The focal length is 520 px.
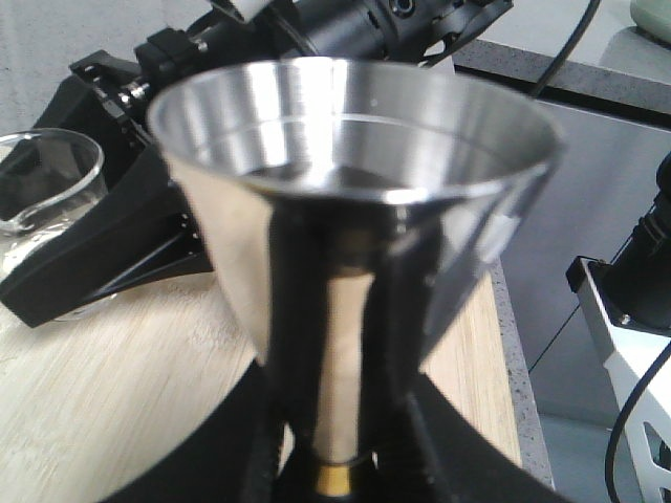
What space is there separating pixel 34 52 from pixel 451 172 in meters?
0.419

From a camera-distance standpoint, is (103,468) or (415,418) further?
(103,468)

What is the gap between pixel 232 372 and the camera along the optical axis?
207mm

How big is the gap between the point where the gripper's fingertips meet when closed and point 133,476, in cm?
9.7

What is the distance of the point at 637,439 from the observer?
15.07 inches

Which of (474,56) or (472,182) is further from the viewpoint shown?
(474,56)

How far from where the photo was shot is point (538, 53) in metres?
0.693

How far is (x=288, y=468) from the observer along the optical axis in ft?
0.222

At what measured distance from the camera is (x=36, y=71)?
389mm

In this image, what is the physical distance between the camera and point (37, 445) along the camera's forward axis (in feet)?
0.564

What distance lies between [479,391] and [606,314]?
0.876 feet

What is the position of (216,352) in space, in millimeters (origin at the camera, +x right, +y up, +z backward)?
(-49, -50, -213)

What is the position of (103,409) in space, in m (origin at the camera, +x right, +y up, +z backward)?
(-0.083, -0.064, -0.186)

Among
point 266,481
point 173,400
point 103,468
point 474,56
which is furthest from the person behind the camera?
point 474,56

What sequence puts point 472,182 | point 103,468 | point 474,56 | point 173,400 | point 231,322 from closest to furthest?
point 472,182, point 103,468, point 173,400, point 231,322, point 474,56

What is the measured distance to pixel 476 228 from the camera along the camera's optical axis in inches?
2.40

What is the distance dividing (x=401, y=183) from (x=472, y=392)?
13.8cm

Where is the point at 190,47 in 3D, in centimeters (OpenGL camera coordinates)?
(-5.7, 7.1, -20.2)

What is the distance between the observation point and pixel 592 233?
2.936 ft

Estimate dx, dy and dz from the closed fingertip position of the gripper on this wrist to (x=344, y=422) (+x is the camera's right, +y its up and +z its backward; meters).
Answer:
(0.002, 0.005, 0.041)

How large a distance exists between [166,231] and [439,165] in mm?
128

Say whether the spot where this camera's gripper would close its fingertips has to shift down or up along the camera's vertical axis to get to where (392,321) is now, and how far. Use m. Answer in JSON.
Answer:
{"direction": "up", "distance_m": 0.022}

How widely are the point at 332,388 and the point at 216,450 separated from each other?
0.017 metres

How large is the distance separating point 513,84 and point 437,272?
2.410 ft

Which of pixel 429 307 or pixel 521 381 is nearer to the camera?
pixel 429 307

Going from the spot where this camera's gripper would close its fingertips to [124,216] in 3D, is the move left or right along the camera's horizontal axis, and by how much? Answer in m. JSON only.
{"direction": "left", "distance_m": 0.072}

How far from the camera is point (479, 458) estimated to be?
0.215ft
